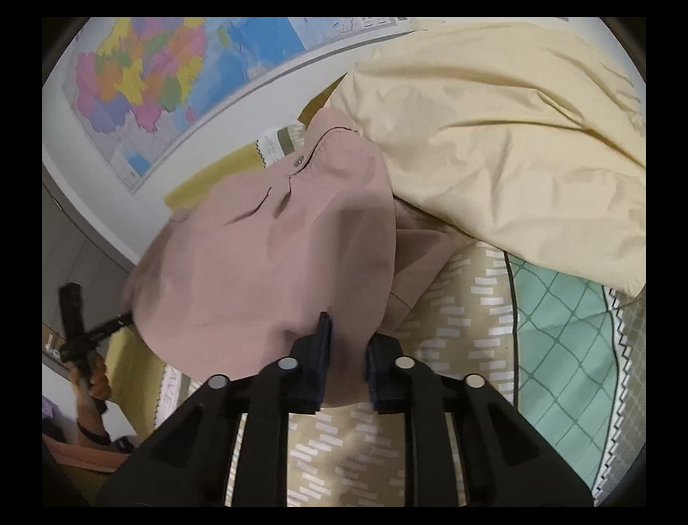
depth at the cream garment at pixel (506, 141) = 126 mm
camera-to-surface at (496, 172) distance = 134 mm
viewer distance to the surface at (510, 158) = 126 mm
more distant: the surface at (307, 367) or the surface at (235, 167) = the surface at (235, 167)
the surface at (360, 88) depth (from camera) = 213 mm
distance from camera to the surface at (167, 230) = 324 mm
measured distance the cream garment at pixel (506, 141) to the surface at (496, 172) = 29 mm
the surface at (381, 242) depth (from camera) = 132 mm
